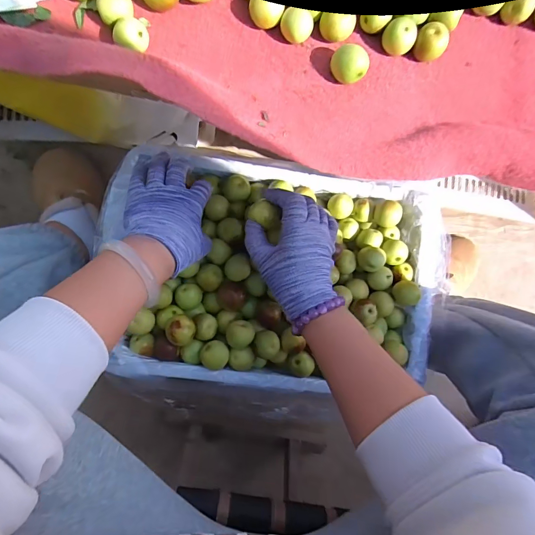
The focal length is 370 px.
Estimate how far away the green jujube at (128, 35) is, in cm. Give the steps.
Edge pixels: (112, 35), (149, 35)
Actual size ~ 3.5 cm
Size in pixels = 149 - 112 = 37 px
Distance = focal length * actual size / size in pixels = 370 * 3.5 / 37 = 35.0 cm
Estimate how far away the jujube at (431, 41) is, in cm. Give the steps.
Edge pixels: (430, 22), (430, 62)
Actual size ~ 4.1 cm
Size in pixels = 62 - 22 = 40 px
Distance = focal length * actual size / size in pixels = 370 * 4.1 / 40 = 37.9 cm
